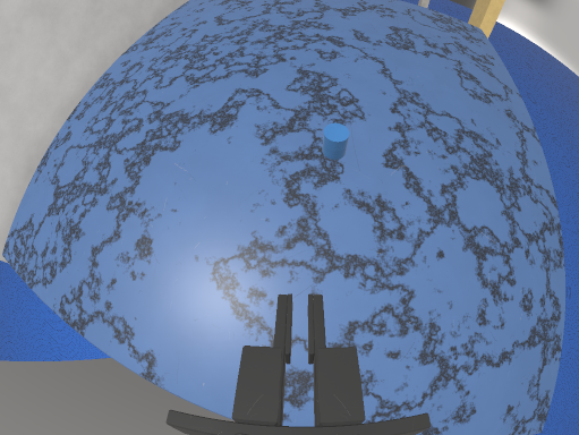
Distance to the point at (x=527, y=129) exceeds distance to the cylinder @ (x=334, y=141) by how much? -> 4.0 cm
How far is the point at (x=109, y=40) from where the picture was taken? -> 36.9 cm
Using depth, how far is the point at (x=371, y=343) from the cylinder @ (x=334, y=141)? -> 18.0 cm
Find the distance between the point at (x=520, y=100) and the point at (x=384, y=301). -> 47.1 cm
